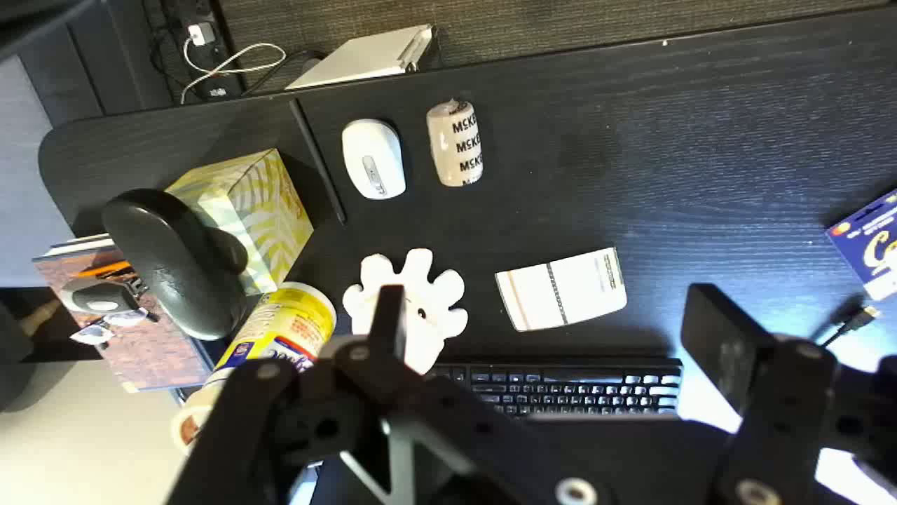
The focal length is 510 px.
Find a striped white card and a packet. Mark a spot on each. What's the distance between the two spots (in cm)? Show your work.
Striped white card: at (561, 289), depth ≈ 65.4 cm
Packet: at (873, 241), depth ≈ 59.1 cm
Gap across the image ≈ 35.0 cm
Depth gap = 65.4 − 59.1 = 6.3 cm
Distance = √(gap across the image² + depth gap²) = √(35.0² + 6.3²) = 35.6 cm
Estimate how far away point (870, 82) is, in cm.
50.7
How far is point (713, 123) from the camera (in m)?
0.54
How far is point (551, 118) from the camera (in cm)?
55.1
